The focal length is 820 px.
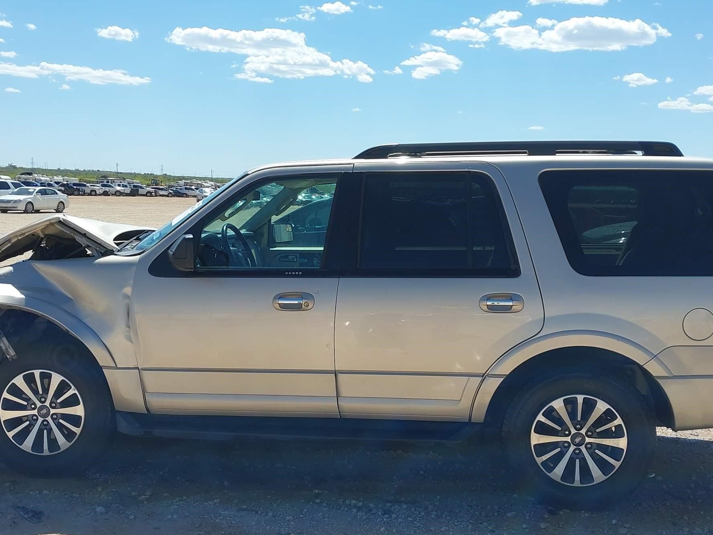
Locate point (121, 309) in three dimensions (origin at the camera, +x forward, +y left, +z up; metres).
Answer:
(5.11, 1.46, -0.26)

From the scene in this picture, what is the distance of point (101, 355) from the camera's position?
5.12 metres

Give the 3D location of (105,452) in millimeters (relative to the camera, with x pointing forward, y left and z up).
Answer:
(5467, 1683, -1241)

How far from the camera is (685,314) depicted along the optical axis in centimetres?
459

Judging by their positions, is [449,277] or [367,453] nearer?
[449,277]

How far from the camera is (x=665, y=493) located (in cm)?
510

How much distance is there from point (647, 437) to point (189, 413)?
2.77 metres

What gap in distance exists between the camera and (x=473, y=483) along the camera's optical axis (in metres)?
5.24

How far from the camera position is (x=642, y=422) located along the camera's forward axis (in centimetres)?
462

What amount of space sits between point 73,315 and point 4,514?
1.24 metres

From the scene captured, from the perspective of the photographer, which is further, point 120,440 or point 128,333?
point 120,440

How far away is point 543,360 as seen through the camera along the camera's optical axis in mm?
4780

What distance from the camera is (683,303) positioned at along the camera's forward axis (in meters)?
4.59

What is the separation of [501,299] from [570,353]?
20.9 inches

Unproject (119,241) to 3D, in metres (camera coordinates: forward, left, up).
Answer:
(6.08, 1.75, 0.19)

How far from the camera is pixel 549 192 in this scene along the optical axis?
4.84 metres

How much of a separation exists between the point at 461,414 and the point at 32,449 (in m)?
2.71

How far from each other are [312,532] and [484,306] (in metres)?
1.60

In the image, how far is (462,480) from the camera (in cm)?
530

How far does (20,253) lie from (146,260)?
122cm
